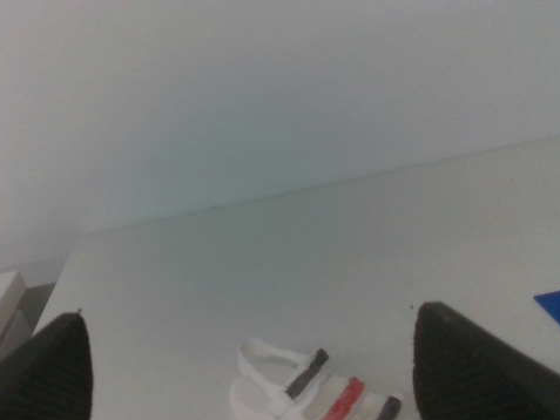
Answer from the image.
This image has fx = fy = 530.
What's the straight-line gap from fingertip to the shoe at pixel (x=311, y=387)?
about 23.5 centimeters
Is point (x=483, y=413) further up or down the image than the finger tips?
down
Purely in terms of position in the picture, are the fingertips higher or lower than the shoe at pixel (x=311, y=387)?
higher
